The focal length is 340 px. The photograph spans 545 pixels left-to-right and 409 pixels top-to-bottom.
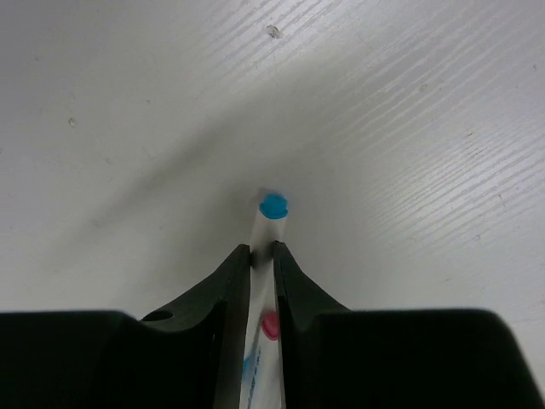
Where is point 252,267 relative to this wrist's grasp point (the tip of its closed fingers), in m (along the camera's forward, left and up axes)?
(0.013, 0.005, -0.010)

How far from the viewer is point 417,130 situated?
13.7cm

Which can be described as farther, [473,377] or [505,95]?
[505,95]

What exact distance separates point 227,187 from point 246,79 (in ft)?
0.15

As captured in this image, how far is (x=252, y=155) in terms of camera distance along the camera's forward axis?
0.15 m

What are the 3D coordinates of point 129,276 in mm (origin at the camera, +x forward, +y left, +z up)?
(175, 76, -36)

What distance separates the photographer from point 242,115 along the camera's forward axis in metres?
0.14

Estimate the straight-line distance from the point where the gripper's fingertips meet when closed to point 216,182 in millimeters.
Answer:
37

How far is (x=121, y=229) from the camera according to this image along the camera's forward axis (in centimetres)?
16.5

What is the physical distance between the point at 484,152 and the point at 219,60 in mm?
115

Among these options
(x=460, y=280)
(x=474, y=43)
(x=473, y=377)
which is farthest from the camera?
(x=460, y=280)

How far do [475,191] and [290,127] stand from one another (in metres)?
0.09

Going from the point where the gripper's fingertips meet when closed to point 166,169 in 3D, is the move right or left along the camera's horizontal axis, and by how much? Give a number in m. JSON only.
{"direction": "left", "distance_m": 0.043}

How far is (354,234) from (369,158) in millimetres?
37

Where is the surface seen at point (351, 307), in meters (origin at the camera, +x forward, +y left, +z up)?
(0.172, -0.040, -0.051)

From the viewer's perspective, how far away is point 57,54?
0.448ft

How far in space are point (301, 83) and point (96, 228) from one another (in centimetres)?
12.0

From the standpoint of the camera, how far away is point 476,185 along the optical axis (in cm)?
14.4

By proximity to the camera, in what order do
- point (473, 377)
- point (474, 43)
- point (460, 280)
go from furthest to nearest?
point (460, 280)
point (474, 43)
point (473, 377)

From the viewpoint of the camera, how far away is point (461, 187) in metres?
0.14

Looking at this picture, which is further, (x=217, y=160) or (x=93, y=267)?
(x=93, y=267)

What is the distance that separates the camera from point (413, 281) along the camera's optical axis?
164 millimetres

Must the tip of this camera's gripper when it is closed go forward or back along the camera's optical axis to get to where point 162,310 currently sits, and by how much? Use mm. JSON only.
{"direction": "back", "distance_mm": 72}

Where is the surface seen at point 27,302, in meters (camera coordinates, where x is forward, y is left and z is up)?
(0.188, 0.139, -0.054)

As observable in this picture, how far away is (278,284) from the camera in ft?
0.32

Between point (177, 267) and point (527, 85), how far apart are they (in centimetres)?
17.1
